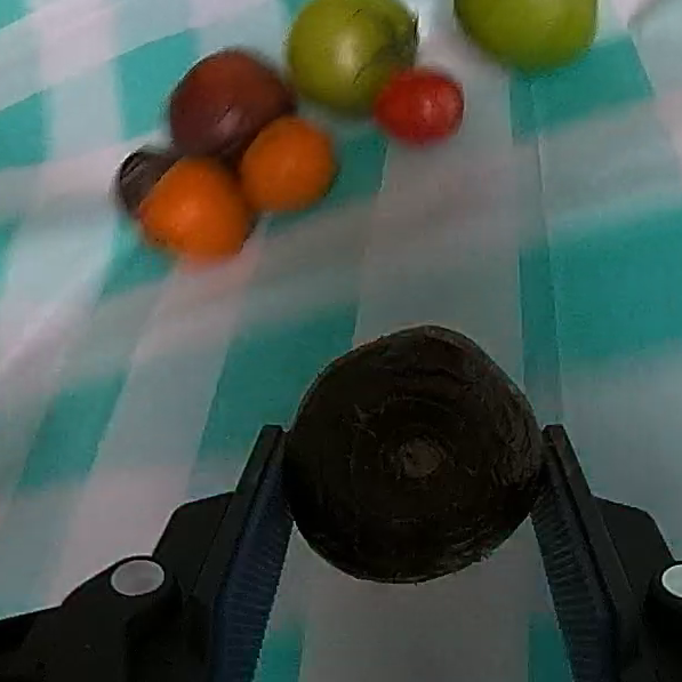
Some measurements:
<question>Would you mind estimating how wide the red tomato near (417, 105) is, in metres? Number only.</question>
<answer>0.035</answer>
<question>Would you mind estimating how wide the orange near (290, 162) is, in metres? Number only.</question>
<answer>0.039</answer>
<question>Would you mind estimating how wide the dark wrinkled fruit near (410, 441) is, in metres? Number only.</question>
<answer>0.041</answer>
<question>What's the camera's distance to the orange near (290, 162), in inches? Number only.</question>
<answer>11.1</answer>
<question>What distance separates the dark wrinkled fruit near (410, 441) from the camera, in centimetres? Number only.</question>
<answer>10.5</answer>
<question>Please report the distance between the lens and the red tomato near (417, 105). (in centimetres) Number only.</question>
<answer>26.9</answer>
